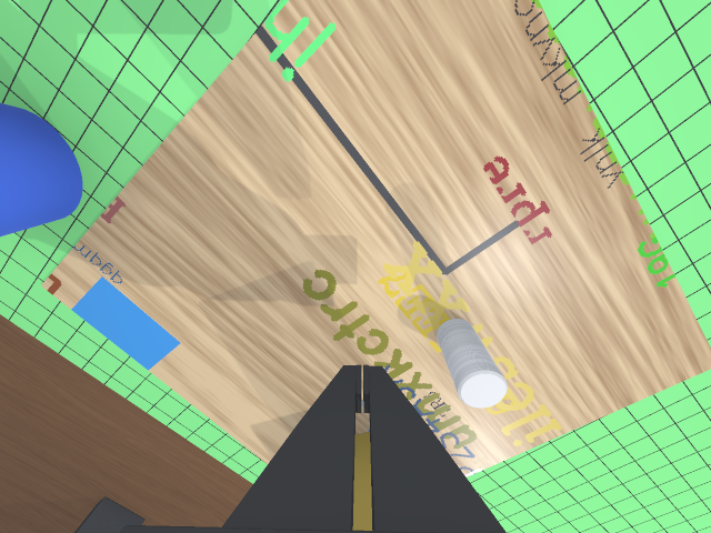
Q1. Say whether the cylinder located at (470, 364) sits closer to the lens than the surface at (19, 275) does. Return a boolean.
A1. True

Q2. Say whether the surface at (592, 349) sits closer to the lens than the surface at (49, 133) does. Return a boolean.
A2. False

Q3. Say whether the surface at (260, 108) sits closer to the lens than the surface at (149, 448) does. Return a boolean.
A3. True

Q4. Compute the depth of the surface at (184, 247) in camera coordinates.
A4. About 14.2 cm.

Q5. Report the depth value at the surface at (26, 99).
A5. About 12.2 cm.

